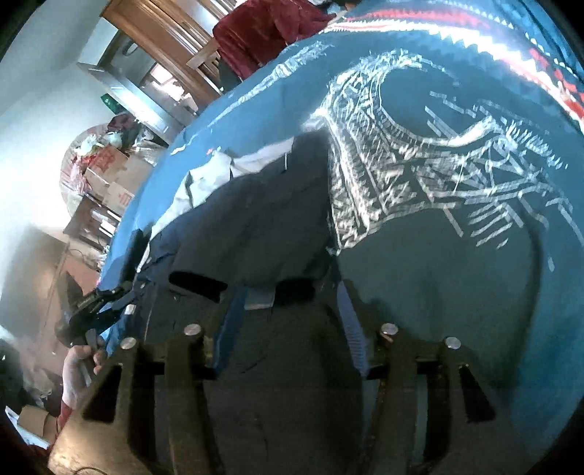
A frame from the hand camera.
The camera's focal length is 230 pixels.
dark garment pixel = (255, 227)
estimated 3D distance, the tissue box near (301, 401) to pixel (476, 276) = not found
